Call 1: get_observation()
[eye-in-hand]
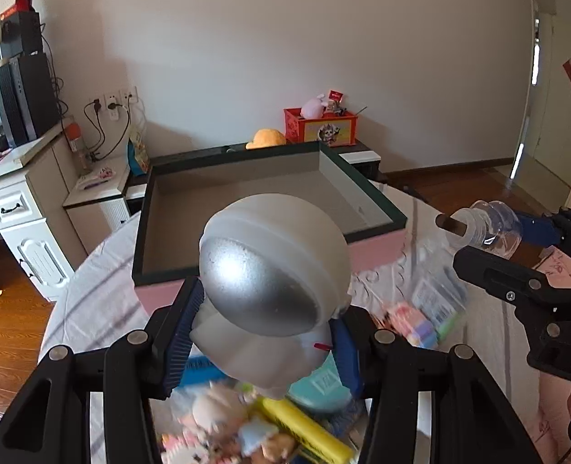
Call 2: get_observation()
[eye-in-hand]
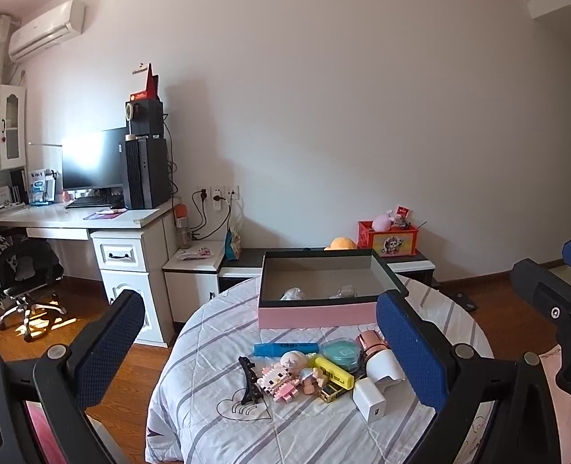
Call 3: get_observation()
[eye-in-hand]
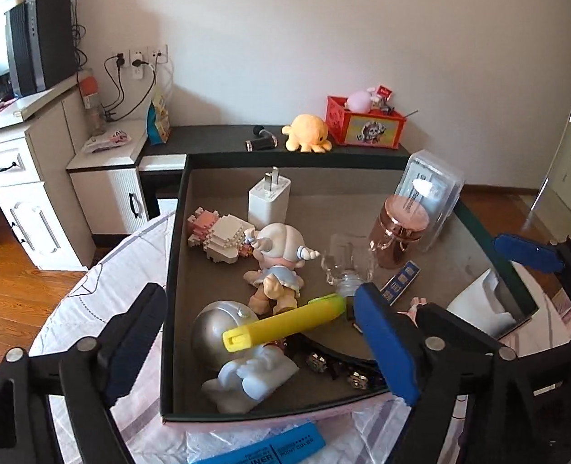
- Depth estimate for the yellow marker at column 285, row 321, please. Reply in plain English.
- It's 15.0 centimeters away.
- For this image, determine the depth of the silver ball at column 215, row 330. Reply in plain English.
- 14.6 centimeters or so.
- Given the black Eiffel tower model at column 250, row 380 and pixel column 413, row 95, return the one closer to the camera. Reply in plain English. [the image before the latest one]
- That's the black Eiffel tower model at column 250, row 380.
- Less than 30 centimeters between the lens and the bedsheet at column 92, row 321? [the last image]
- yep
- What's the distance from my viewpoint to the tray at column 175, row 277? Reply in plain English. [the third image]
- Estimated at 16.3 centimeters.
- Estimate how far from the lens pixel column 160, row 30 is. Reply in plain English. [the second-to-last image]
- 133.1 centimeters or so.
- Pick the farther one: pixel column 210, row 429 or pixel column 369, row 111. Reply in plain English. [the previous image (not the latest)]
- Pixel column 369, row 111 sits farther back.
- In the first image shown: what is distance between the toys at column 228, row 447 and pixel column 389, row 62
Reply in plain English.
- About 180.2 centimeters, straight-line.
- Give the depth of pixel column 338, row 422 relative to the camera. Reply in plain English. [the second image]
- 28.3 centimeters from the camera.
